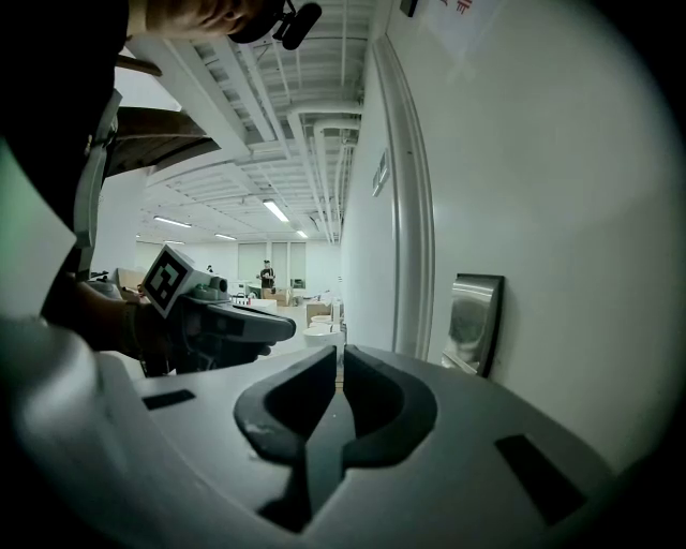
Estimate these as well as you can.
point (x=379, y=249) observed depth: 0.581 m
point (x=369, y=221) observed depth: 0.789 m
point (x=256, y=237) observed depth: 4.310 m
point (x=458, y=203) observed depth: 0.186 m
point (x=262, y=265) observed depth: 4.372 m
